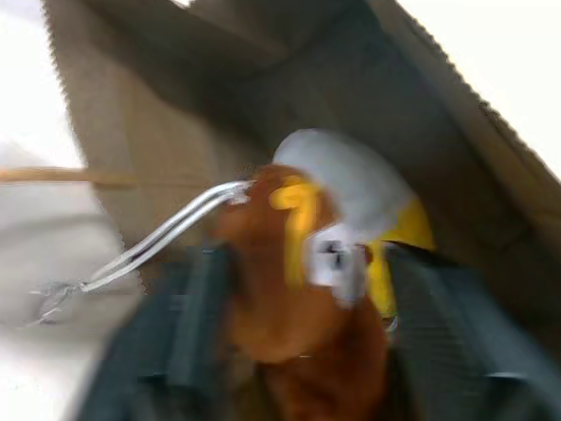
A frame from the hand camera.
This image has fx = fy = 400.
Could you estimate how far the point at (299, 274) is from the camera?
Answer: 3.9 inches
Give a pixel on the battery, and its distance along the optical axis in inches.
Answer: This photo doesn't show any battery.
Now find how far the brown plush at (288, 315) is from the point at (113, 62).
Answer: 3.7 inches
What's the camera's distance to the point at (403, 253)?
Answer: 3.5 inches
